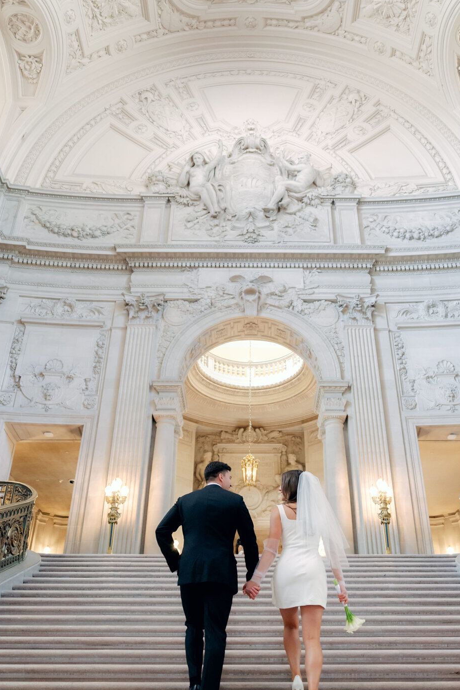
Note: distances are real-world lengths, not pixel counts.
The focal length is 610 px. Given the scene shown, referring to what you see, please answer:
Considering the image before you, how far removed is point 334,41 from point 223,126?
435 cm

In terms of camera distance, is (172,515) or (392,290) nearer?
(172,515)

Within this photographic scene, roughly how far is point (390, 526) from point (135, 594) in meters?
6.81

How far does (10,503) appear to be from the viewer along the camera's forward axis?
28.0ft

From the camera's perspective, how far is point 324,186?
55.6ft

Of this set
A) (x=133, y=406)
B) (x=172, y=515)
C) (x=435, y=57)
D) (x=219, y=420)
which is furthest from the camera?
(x=219, y=420)

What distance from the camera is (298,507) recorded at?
4.09 m

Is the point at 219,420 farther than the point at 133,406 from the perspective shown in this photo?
Yes

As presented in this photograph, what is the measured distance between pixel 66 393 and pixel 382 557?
8.05 meters

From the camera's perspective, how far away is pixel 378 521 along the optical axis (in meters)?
12.4

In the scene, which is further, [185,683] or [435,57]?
[435,57]

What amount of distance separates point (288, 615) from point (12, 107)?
1687 cm

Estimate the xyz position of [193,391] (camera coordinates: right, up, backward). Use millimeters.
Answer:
(-1172, -1519, -20282)

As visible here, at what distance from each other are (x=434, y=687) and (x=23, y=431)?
11.6 metres

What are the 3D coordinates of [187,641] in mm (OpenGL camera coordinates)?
(-261, -1842, -3890)

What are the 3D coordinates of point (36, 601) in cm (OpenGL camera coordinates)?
(-207, -275, -678)

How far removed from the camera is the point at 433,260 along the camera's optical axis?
50.2 feet

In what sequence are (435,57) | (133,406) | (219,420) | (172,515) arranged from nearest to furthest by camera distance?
1. (172,515)
2. (133,406)
3. (435,57)
4. (219,420)

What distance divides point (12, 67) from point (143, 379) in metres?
9.81

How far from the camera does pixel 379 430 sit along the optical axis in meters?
13.4

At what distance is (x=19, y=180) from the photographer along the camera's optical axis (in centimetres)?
1680

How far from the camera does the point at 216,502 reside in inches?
157

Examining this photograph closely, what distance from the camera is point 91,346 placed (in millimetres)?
14788
